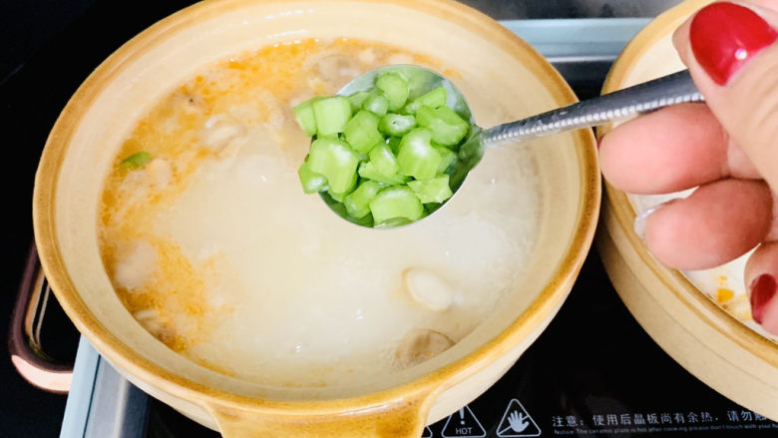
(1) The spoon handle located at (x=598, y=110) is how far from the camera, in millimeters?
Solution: 268
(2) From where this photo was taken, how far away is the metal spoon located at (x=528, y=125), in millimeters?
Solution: 291
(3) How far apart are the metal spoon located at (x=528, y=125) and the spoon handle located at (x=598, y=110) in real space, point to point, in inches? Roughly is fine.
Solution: 1
